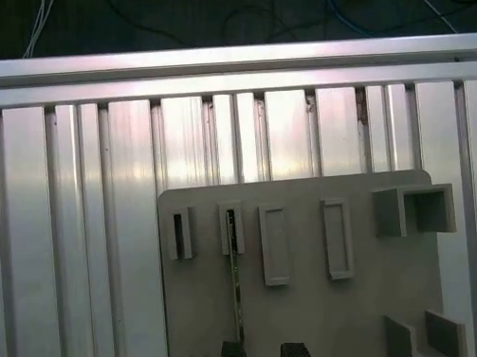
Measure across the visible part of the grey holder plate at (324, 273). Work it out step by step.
True span ≈ 20.6 cm
Edge pixels: (167, 315), (440, 293)
Span in pixels = √((440 − 167)² + (315 − 293)²) = 274 px
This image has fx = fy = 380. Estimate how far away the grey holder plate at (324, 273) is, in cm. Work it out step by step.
Distance = focal length × true span ÷ span in pixels = 380 × 20.6 ÷ 274 = 28.6 cm
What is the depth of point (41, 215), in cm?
28.1
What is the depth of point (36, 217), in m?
0.281
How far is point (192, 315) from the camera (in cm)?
27.7
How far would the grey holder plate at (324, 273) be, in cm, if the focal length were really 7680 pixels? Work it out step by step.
Distance = focal length × true span ÷ span in pixels = 7680 × 20.6 ÷ 274 = 577.4 cm
